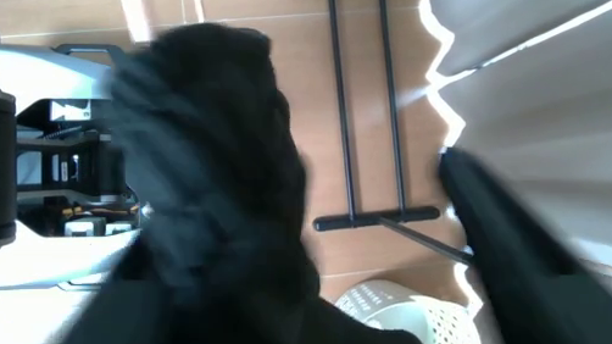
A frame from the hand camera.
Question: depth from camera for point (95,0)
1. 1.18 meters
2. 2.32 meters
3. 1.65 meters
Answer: 1

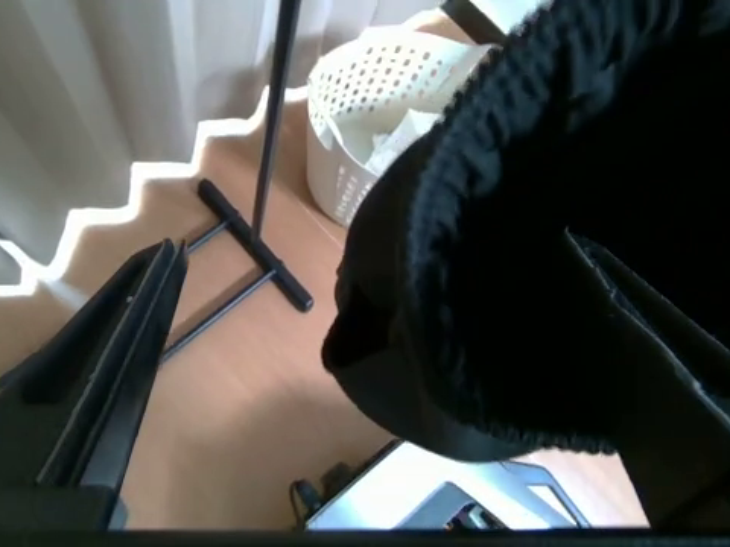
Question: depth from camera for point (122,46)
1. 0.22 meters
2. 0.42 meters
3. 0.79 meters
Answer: 3

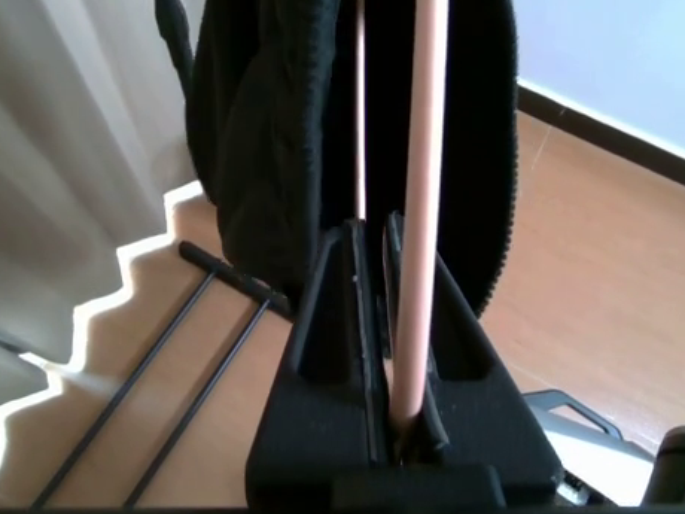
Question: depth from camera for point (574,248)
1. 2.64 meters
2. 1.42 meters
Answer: 2

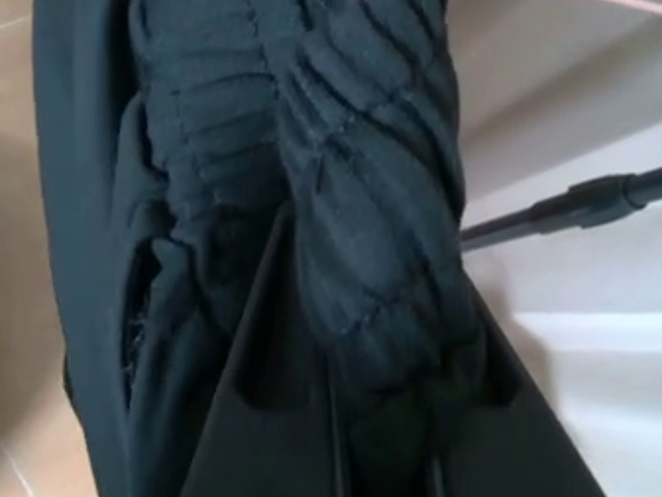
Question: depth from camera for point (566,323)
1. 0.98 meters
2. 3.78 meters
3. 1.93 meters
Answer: 1

